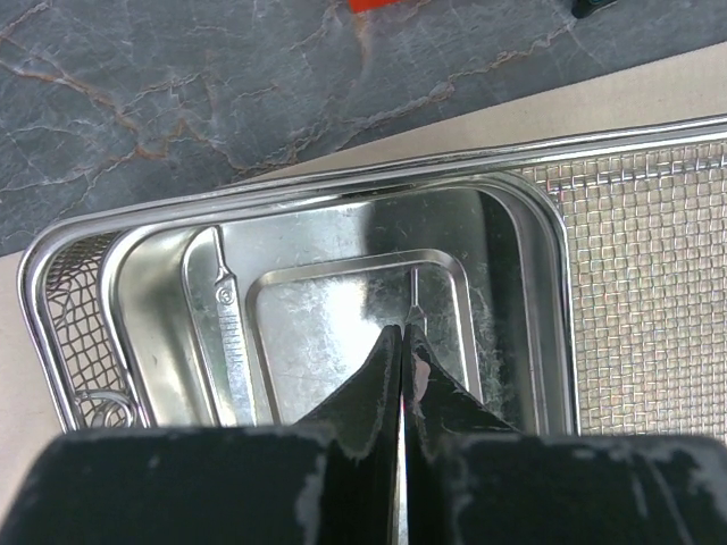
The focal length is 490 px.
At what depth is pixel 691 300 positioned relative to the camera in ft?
0.661

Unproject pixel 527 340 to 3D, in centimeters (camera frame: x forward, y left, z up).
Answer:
(21.3, -7.3, -3.0)

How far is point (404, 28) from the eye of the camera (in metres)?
0.196

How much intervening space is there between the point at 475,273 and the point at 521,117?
67mm

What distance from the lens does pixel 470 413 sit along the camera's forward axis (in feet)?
0.261

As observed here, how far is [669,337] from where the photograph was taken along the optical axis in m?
0.207

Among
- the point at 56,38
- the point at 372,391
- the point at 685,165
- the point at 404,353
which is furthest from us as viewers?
the point at 56,38

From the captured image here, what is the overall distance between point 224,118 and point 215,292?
0.074m

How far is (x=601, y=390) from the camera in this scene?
0.214 meters

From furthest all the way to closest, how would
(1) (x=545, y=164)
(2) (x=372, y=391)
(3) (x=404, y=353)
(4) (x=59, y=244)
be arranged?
(4) (x=59, y=244) → (1) (x=545, y=164) → (3) (x=404, y=353) → (2) (x=372, y=391)

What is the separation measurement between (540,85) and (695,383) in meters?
0.150

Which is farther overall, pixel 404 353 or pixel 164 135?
pixel 164 135

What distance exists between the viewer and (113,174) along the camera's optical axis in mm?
222

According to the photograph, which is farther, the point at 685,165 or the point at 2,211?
the point at 2,211

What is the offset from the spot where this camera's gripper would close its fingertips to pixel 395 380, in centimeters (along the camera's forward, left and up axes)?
(-5.0, 0.5, -0.3)

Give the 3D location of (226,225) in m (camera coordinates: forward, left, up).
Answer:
(0.214, 0.057, 0.020)

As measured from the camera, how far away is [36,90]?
218mm

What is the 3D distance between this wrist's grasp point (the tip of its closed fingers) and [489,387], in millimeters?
91

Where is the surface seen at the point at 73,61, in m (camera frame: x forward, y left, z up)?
(0.214, 0.119, 0.087)

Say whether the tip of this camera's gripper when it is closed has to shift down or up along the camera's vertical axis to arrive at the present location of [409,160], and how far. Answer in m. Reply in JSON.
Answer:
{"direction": "up", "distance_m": 0.051}

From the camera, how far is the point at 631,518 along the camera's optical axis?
0.028 metres

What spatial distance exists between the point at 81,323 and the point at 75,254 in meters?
0.027

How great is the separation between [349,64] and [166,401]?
155 mm

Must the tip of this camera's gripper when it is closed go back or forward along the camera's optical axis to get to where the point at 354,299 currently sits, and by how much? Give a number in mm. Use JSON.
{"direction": "forward", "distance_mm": 68}

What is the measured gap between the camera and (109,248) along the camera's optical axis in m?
0.170

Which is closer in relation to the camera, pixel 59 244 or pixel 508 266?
pixel 59 244

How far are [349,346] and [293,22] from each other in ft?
0.452
